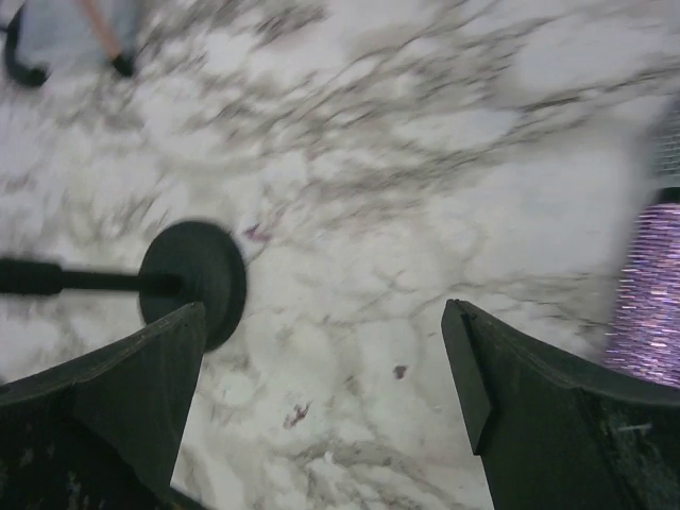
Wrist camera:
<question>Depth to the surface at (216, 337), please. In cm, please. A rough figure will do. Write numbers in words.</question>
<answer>thirty-one centimetres</answer>
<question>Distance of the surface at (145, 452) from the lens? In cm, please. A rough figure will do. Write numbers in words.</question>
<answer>ten centimetres</answer>
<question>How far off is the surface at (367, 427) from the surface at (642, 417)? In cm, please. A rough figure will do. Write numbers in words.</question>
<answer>twenty-two centimetres</answer>
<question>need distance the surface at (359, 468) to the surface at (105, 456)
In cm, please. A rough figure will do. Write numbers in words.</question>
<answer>twenty centimetres</answer>
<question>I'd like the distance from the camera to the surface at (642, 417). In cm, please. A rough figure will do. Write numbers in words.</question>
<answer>five centimetres</answer>
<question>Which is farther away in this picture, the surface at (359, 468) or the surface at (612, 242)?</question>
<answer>the surface at (359, 468)</answer>
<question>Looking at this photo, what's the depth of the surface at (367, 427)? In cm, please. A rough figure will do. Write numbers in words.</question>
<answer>twenty-six centimetres</answer>
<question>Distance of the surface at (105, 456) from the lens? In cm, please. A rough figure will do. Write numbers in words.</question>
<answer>nine centimetres</answer>
